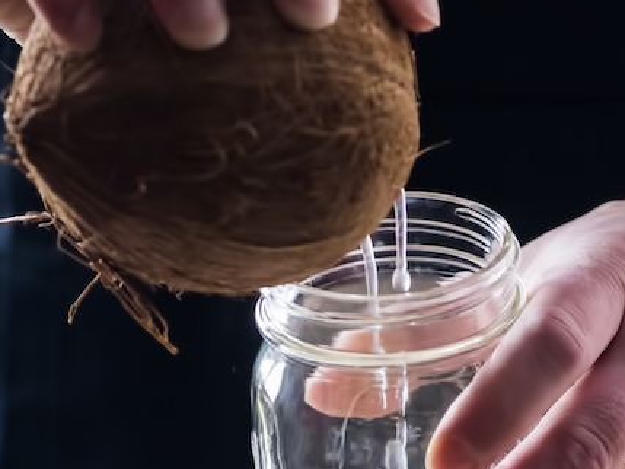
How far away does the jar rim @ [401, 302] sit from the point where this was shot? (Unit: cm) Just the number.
48.8

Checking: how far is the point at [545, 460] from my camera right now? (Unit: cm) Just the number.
47.3

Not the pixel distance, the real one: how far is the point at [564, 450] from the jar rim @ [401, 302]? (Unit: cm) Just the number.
6.0

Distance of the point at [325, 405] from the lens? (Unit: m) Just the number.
0.530

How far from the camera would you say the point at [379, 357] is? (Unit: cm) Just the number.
49.8

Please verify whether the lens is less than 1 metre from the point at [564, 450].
yes

